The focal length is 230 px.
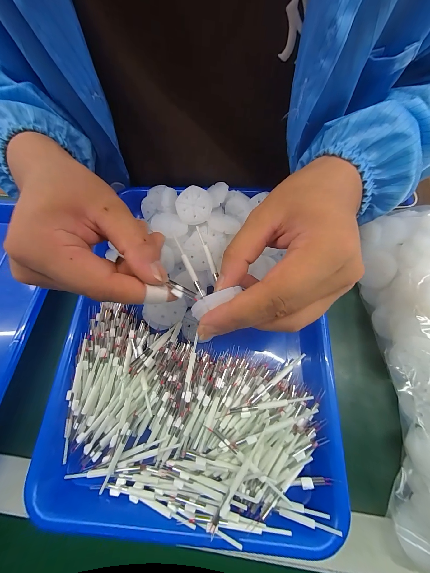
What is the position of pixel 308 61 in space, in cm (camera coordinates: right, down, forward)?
(6.2, -14.9, 15.2)

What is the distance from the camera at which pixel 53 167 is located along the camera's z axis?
0.15 metres

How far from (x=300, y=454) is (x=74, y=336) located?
221 mm

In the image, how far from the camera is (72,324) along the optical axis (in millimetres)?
225

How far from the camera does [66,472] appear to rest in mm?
200

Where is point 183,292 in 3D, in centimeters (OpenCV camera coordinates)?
(-2.2, 0.4, 15.6)

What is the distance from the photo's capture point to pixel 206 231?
245mm

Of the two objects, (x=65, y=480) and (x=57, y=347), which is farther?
(x=57, y=347)

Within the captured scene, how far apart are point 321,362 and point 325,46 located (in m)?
0.23

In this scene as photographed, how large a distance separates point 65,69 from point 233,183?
0.17 metres

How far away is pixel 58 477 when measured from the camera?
0.636 feet

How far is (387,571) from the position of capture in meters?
0.17

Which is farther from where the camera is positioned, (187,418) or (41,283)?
(187,418)

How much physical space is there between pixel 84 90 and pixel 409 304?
32.7 cm

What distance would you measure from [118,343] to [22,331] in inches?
3.81

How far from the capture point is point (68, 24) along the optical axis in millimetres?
153

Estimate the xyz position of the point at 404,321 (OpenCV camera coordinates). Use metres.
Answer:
(0.169, 0.032, 0.205)

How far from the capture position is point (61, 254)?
12.4 cm

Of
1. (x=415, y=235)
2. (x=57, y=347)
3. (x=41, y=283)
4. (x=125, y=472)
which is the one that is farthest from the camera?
(x=57, y=347)

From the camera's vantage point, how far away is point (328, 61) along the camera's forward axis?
5.74 inches

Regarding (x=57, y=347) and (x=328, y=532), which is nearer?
(x=328, y=532)

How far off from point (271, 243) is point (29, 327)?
0.25m

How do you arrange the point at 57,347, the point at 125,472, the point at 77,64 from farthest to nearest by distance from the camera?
the point at 57,347
the point at 125,472
the point at 77,64
